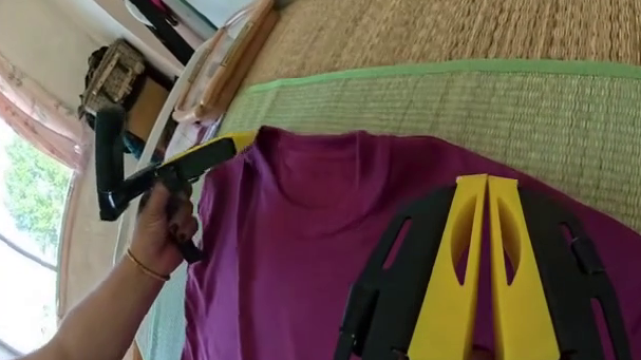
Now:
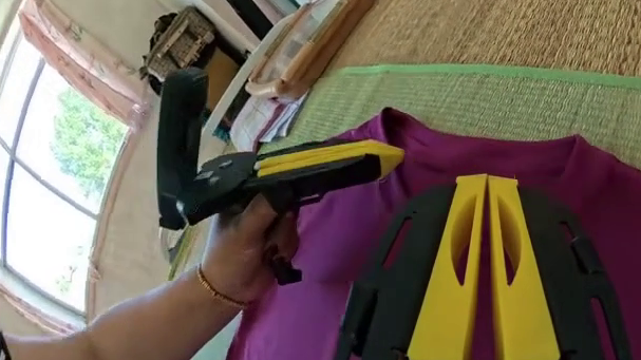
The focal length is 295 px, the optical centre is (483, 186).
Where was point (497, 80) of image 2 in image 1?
[357, 82]
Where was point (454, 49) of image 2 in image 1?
[331, 58]
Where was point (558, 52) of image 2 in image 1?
[405, 49]
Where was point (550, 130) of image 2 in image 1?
[390, 118]
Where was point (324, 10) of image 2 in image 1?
[236, 31]
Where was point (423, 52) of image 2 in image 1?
[309, 64]
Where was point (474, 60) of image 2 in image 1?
[343, 67]
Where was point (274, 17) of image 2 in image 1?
[195, 42]
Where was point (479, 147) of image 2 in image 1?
[337, 141]
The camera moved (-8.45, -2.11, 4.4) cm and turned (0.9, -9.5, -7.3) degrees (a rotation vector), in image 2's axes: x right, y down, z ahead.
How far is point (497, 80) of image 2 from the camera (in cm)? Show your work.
Match in image 1: (357, 82)
Lens distortion: too large to triangulate
Estimated depth ≈ 26.7 cm
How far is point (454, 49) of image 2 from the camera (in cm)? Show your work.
Match in image 1: (331, 58)
Lens distortion: too large to triangulate
Estimated depth ≈ 32.1 cm
